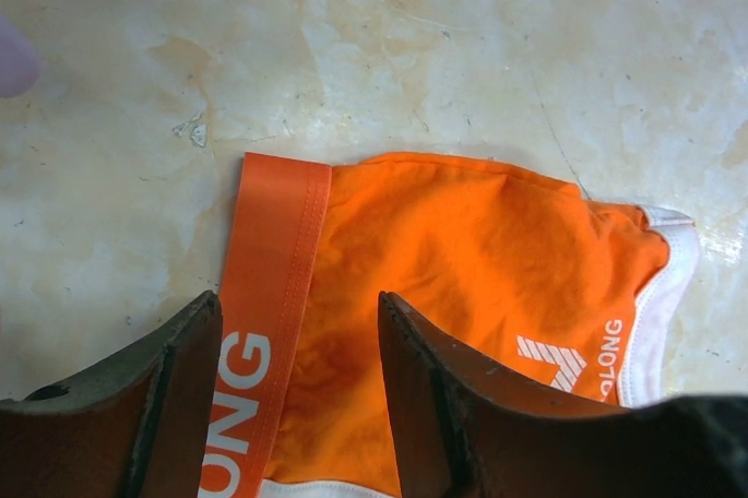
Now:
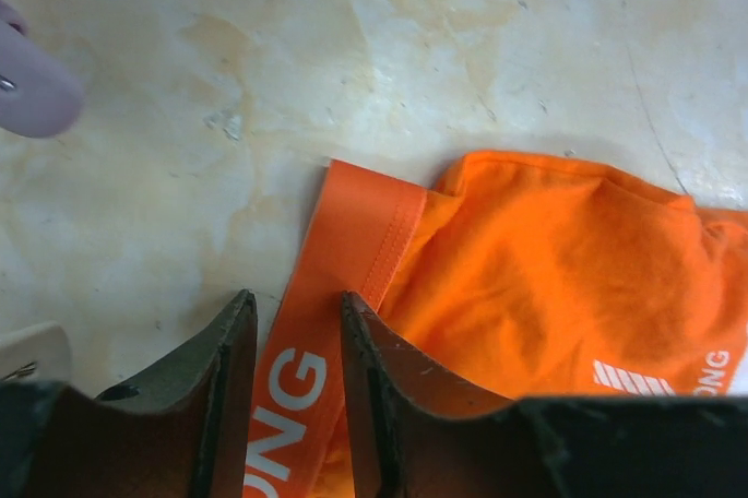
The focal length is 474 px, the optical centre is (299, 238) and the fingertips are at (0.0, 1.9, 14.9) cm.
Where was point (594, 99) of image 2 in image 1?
[508, 114]
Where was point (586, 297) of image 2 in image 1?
[506, 279]
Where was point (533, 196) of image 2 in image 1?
[452, 191]
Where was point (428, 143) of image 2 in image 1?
[372, 150]
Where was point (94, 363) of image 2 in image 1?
[64, 359]
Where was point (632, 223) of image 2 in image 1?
[535, 209]
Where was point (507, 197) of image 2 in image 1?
[429, 193]
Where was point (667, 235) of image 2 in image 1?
[562, 215]
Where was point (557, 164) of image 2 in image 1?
[469, 163]
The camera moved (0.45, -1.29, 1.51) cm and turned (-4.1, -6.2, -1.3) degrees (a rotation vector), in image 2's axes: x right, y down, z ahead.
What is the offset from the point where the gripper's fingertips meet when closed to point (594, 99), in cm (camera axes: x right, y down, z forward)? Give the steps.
In image 1: (508, 114)
Lens distortion: small
Corrected for the turn = (508, 114) rotated by (4.1, 6.2, 1.3) degrees = (582, 74)
Shift in y = 74 - 99 = -25 px
Pixels from centre = 74 - 238 = -164 px
Depth = (focal length * move down - pixels from centre * move ahead) / shift = (474 * (-1.29) - (-164) * 1.51) / (-25) = (-611.46 - (-247.64)) / (-25) = -363.82 / (-25) = 14.6 cm
Right of the camera ≈ 9.3 cm
Down from the camera ≈ -4.3 cm
Offset = (right, down, depth) - fingertips = (9.3, -4.3, 14.6) - (0.0, 1.9, 14.9) = (9.3, -6.2, -0.3) cm
If I closed now, would that point be between the fingertips? no
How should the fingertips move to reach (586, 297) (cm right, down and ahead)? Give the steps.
In image 1: (506, 279)
Lens distortion: small
Corrected for the turn = (506, 279) rotated by (4.1, 6.2, 1.3) degrees = (569, 252)
Shift in y = 252 - 297 = -45 px
Pixels from centre = 252 - 238 = 14 px
Depth = (focal length * move down - pixels from centre * move ahead) / shift = (474 * (-1.29) - 14 * 1.51) / (-45) = (-611.46 - 21.14) / (-45) = -632.6 / (-45) = 14.1 cm
Right of the camera = (x - centre x) * depth / focal length = (586 - 299) * 14.1 / 474 = 8.5 cm
Down from the camera = (y - centre y) * depth / focal length = (297 - 238) * 14.1 / 474 = 1.8 cm
Offset = (right, down, depth) - fingertips = (8.5, 1.8, 14.1) - (0.0, 1.9, 14.9) = (8.5, -0.1, -0.8) cm
If I closed now, would that point be between the fingertips? no
